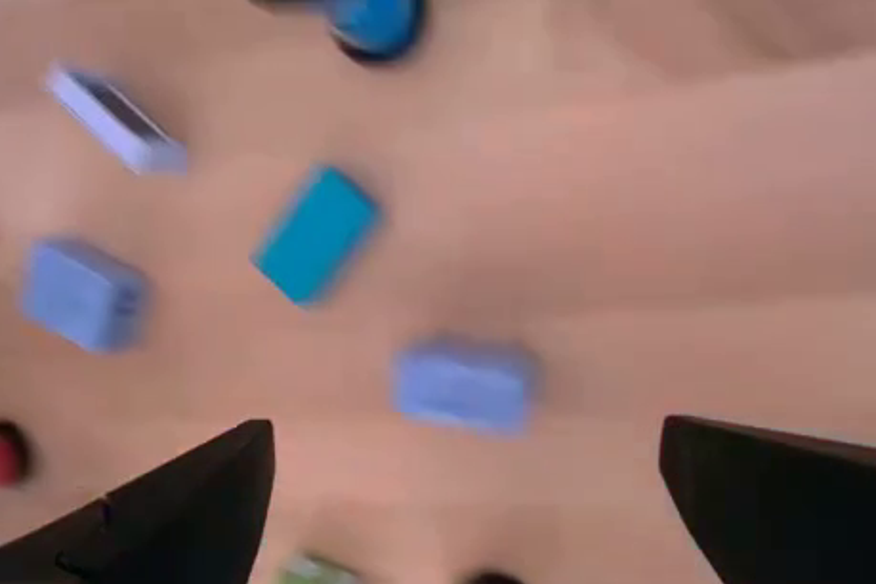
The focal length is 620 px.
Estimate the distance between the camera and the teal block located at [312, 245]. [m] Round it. 0.30
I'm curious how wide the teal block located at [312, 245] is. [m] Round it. 0.04
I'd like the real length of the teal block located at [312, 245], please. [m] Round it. 0.06
